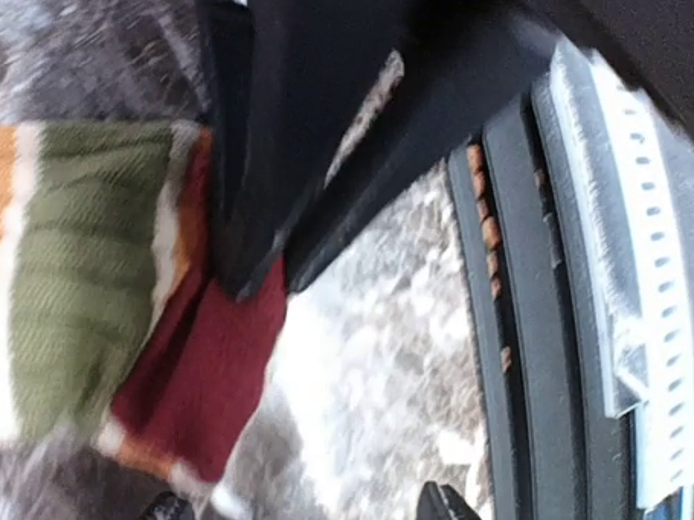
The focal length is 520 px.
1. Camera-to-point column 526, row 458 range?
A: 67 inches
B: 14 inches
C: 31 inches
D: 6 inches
D
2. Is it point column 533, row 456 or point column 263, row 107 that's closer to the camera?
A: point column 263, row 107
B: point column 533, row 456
A
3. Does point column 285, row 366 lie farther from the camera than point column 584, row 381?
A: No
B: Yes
A
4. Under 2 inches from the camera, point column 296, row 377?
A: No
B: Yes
A
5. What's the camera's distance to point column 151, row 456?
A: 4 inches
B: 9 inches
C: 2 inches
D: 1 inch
A
